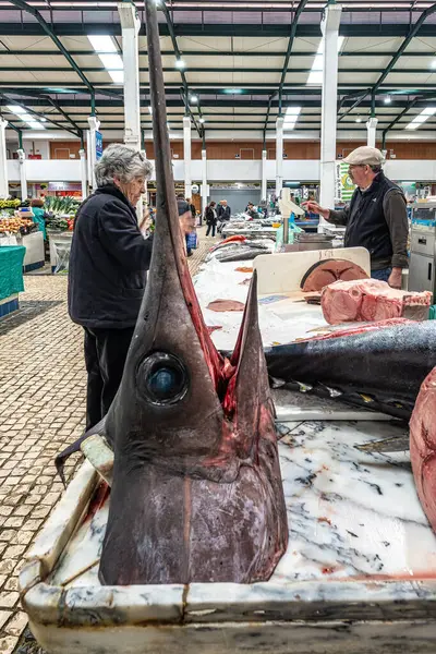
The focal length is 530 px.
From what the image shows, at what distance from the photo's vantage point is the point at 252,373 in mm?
956

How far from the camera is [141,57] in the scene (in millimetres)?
15117

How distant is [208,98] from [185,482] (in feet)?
78.7

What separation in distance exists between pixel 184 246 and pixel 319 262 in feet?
9.79

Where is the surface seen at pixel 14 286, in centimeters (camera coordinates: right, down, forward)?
(-286, -58, 746)

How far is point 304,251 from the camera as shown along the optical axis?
4066 millimetres

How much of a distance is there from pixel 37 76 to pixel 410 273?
686 inches

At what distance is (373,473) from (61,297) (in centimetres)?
830

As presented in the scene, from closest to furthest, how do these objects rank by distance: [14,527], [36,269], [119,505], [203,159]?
[119,505]
[14,527]
[36,269]
[203,159]

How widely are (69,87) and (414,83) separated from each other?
12.7 metres

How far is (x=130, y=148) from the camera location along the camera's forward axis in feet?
9.04

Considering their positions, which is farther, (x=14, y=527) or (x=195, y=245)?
(x=195, y=245)

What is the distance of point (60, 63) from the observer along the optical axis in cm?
1708

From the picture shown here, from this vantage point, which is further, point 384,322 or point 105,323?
point 105,323

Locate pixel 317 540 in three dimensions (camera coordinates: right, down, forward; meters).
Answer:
(0.19, 0.40, 1.00)

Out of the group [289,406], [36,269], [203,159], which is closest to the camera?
[289,406]

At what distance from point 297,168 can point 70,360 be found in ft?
86.6

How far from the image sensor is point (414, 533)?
102 cm

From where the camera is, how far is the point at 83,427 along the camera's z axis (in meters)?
3.58

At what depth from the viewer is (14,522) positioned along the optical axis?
2455 mm

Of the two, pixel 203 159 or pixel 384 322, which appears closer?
pixel 384 322

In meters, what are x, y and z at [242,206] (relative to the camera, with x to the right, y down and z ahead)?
(1.53, -7.53, 33.12)

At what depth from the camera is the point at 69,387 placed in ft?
14.5
